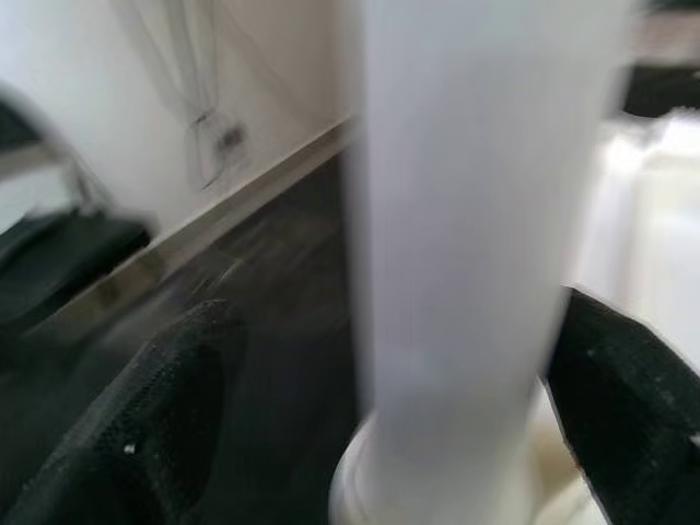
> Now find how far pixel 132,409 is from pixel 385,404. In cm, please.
approximately 4.3 cm
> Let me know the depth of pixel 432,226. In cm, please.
approximately 6.1 cm
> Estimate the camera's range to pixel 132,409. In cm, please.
approximately 6.2 cm
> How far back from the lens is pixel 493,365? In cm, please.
approximately 6.9 cm
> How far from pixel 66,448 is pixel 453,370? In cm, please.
approximately 5.5 cm
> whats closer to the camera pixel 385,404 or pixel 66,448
pixel 66,448
